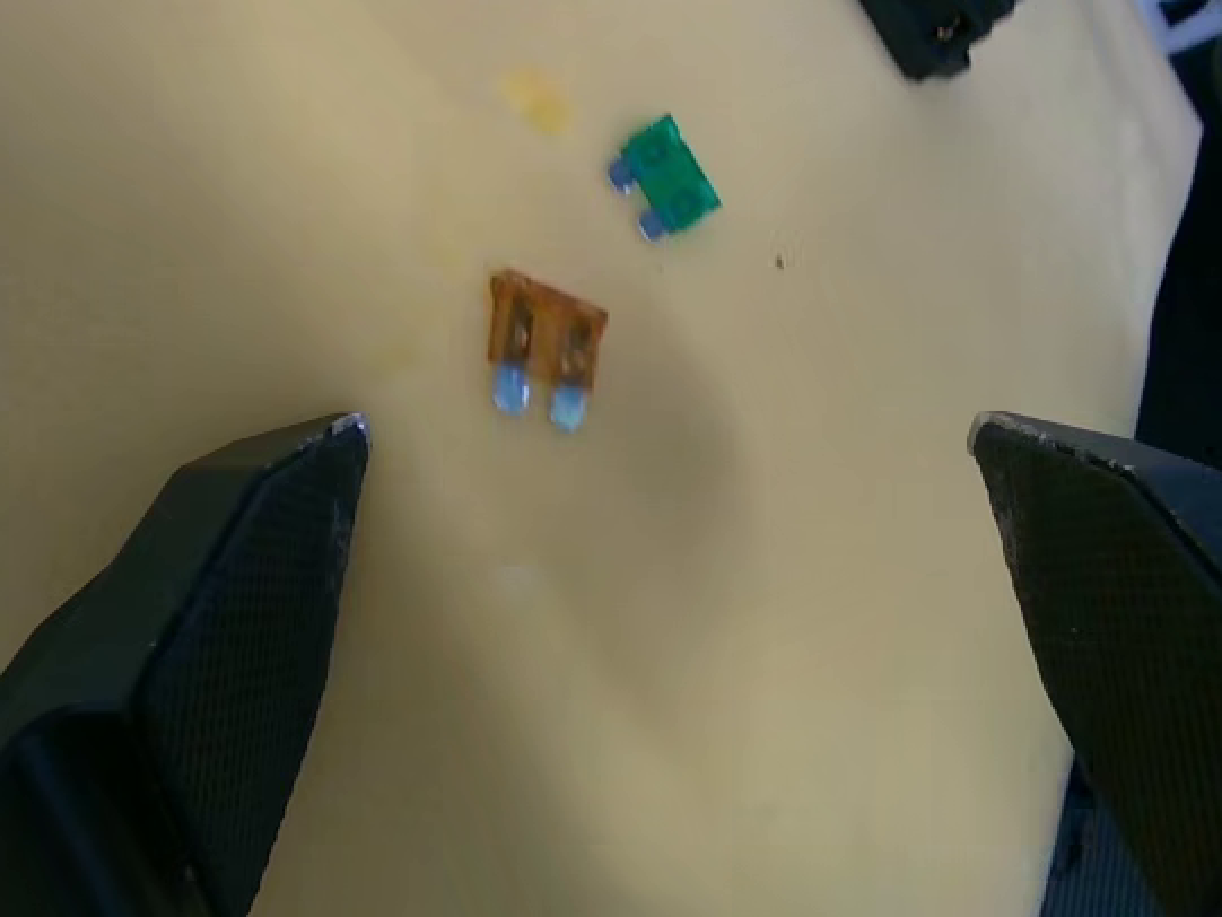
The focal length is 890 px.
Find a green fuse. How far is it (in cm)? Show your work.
Pixel: (656, 161)
Edges: (633, 135), (687, 226)
Size in the image = √((687 − 633)² + (226 − 135)²) = 106 px
Actual size ≈ 1.7 cm
Distance from the camera = focal length × actual size / size in the image = 890 × 1.7 / 106 = 14.3 cm
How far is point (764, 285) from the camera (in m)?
0.156
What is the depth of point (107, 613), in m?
0.061
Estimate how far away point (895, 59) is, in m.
0.237
